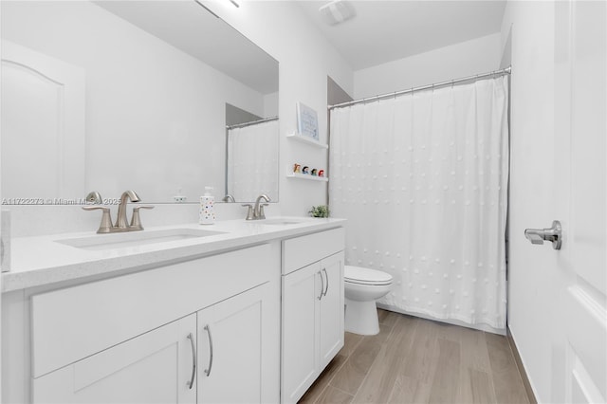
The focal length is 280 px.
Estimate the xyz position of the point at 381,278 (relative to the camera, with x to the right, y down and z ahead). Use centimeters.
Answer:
(56, 55, 204)

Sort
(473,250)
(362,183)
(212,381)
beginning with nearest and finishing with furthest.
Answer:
(212,381), (473,250), (362,183)

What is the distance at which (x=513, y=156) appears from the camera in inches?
75.2

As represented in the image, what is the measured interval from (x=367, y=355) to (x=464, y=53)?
281 cm

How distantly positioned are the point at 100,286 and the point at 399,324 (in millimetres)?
2163

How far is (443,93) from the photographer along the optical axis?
2.24 metres

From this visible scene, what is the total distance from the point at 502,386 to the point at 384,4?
8.76ft

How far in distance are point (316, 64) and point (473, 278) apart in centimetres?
219

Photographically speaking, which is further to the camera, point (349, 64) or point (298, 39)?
point (349, 64)

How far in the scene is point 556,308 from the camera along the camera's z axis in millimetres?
641

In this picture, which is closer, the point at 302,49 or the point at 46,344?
the point at 46,344

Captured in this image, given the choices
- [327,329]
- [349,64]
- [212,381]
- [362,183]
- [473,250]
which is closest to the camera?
[212,381]

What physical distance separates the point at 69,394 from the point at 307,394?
116cm

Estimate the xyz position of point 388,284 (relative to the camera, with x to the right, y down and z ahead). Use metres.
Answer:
(0.60, 0.59, 2.01)

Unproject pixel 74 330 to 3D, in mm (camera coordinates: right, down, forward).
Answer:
(-477, 268, 591)

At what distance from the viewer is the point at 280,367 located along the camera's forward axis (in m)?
1.23

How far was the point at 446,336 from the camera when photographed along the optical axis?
81.0 inches

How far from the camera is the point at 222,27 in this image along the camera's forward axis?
163 centimetres

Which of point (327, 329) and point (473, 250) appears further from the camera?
point (473, 250)

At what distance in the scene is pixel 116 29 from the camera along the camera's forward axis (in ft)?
3.82

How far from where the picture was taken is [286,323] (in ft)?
4.11

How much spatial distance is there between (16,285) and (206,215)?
0.92 m

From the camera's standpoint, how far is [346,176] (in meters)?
2.66
